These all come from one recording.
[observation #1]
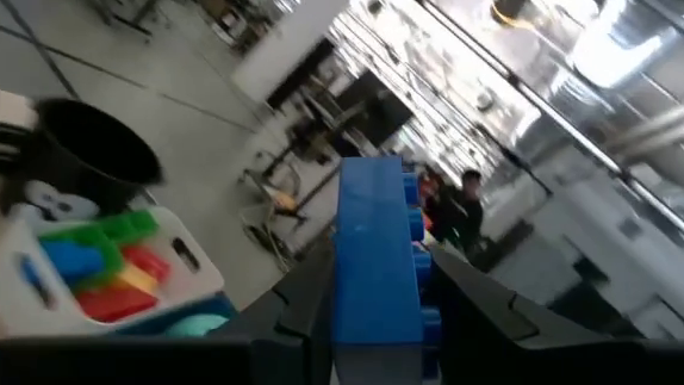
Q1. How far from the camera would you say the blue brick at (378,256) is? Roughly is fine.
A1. 0.1 metres

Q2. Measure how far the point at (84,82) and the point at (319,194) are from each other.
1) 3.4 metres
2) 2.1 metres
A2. 2

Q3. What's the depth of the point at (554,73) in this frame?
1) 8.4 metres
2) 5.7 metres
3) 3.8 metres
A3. 3

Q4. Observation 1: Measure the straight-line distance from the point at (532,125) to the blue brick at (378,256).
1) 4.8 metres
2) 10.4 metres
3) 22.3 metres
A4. 1

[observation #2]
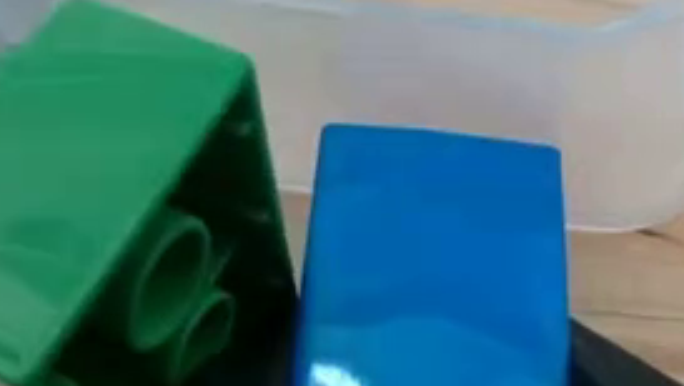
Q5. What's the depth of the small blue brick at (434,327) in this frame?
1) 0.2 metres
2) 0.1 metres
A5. 2

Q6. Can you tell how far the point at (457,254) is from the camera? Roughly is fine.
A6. 0.1 metres

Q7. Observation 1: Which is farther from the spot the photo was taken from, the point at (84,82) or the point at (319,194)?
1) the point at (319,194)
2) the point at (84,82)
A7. 1

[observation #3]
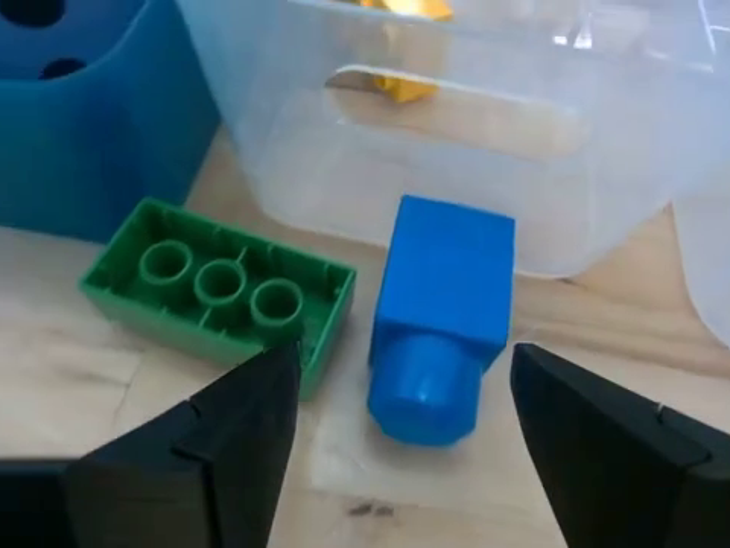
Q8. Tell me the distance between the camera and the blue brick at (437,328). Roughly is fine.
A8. 0.1 metres

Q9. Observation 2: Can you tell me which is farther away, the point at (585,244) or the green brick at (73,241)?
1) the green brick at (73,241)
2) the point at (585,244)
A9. 2

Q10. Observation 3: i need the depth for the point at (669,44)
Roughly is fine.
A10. 0.2 metres

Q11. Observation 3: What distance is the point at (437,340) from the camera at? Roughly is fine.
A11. 0.1 metres

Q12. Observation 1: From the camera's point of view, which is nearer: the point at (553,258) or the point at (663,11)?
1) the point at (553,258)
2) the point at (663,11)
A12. 2

